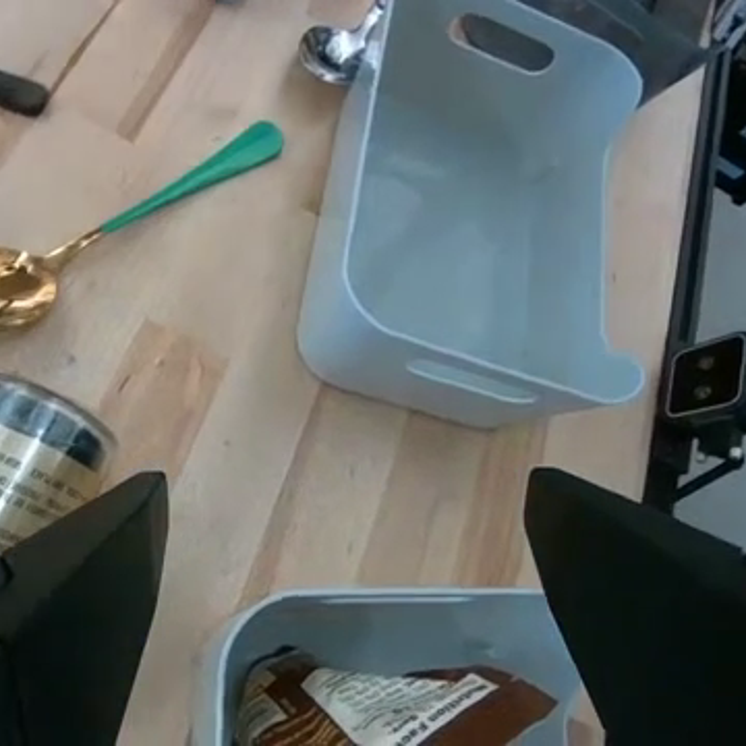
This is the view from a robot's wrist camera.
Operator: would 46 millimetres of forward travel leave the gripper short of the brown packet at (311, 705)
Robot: yes
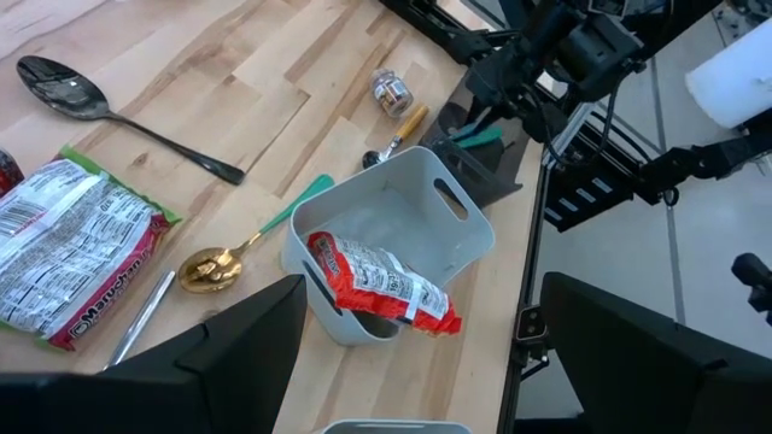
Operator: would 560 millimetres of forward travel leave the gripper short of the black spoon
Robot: no
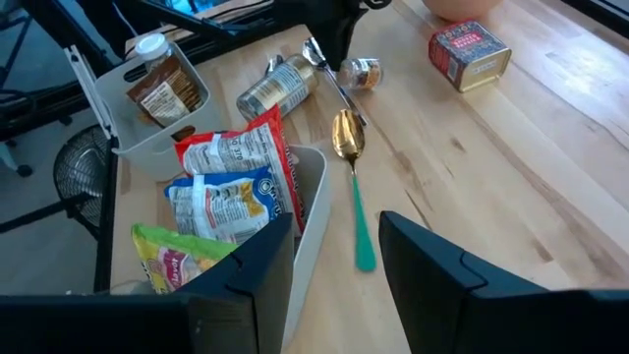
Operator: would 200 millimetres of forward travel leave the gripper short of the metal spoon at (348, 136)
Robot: yes
